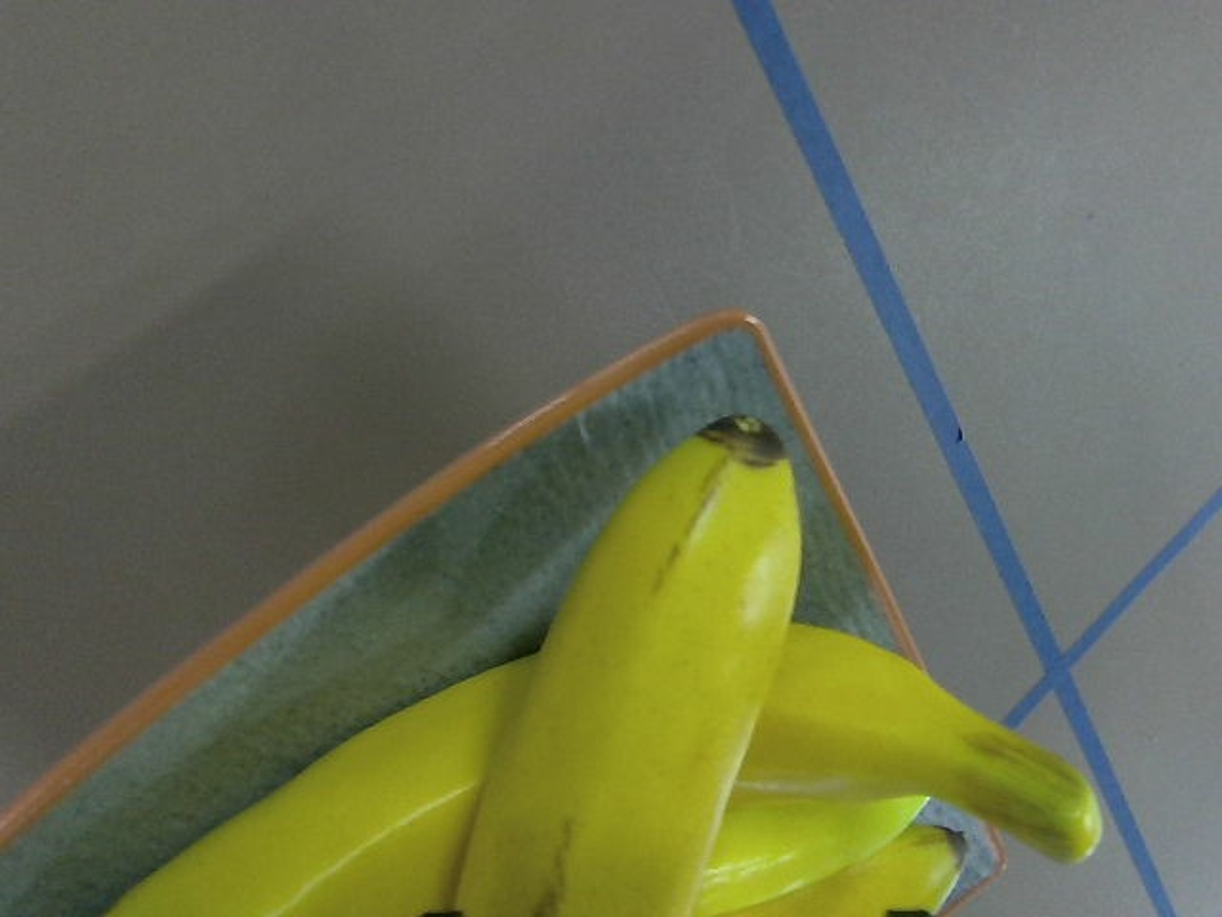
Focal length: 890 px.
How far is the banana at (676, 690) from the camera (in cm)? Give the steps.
Physical size ≈ 3.6 cm
Edges: (545, 646), (757, 718)
Size in the image = √((757 - 545)² + (718 - 646)²) = 224 px
Distance = focal length × physical size / size in the image = 890 × 3.6 / 224 = 14.3 cm
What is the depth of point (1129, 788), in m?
0.42
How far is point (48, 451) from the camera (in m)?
0.18
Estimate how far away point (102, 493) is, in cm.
18.7
